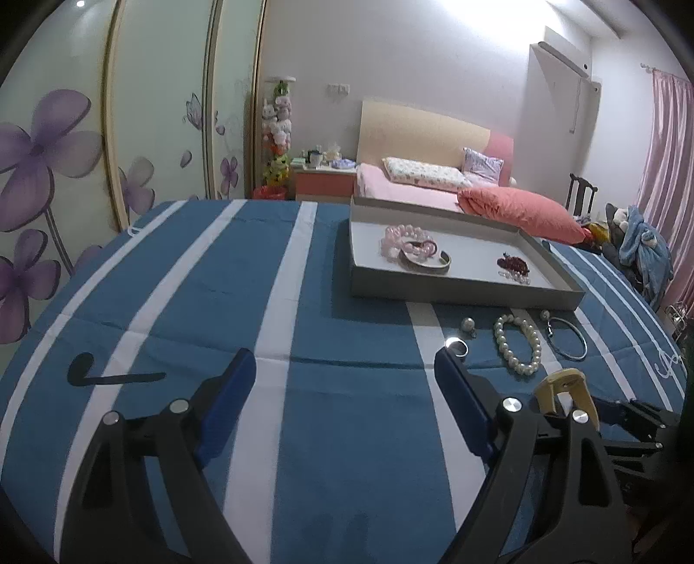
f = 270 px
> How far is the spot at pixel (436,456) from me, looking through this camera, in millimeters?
about 137 mm
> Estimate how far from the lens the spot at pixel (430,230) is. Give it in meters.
about 0.411 m
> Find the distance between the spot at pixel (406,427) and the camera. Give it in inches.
about 6.1 in
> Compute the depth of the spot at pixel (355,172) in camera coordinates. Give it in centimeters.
about 186.6 cm
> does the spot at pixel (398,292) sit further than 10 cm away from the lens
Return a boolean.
true
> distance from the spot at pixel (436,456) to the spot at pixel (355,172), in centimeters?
about 196.5 cm
